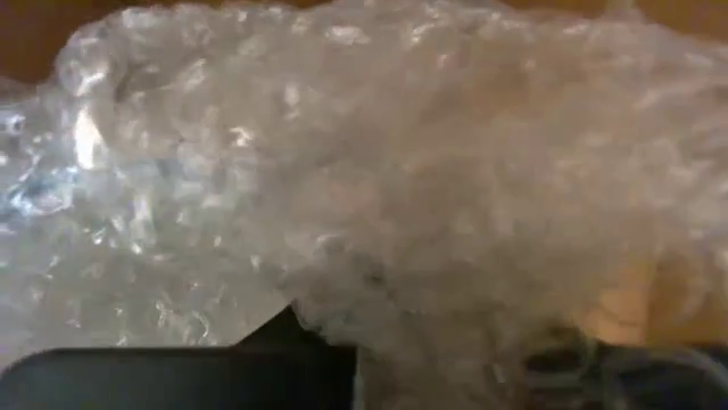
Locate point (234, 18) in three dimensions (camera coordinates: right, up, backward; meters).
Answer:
(-0.058, 0.085, -0.167)

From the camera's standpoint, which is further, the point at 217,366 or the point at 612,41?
the point at 612,41

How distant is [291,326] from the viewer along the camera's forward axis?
62mm

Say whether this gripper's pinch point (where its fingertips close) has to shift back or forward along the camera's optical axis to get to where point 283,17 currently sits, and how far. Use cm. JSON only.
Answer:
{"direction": "forward", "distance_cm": 5.7}

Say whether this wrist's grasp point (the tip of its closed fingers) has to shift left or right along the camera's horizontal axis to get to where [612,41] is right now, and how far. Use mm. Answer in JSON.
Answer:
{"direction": "right", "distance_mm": 102}

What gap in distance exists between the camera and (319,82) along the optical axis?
0.535ft

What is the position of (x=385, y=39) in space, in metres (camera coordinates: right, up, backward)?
(0.010, 0.076, -0.168)

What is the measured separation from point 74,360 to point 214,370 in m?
0.013

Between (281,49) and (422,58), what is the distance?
6.4 centimetres

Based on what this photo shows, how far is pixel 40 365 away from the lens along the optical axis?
0.034 metres

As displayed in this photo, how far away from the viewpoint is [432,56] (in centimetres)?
16.5

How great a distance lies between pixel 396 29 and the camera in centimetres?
16.7

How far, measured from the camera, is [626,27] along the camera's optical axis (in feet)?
0.546

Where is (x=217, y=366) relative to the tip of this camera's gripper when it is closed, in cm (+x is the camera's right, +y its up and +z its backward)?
(-2.4, 0.4, 7.5)

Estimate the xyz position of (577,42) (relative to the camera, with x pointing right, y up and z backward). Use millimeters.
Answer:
(97, 74, -165)

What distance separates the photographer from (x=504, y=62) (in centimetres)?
16.4

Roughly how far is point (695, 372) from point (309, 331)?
0.049 meters

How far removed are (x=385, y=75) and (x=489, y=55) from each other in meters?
0.048

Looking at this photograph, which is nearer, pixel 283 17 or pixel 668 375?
pixel 668 375

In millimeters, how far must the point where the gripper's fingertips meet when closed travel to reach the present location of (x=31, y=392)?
85

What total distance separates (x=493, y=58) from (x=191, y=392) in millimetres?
172

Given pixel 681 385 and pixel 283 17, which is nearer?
pixel 681 385

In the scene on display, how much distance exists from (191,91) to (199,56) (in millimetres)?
19

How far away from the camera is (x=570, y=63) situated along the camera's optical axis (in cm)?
16.2

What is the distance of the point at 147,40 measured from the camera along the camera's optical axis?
167mm
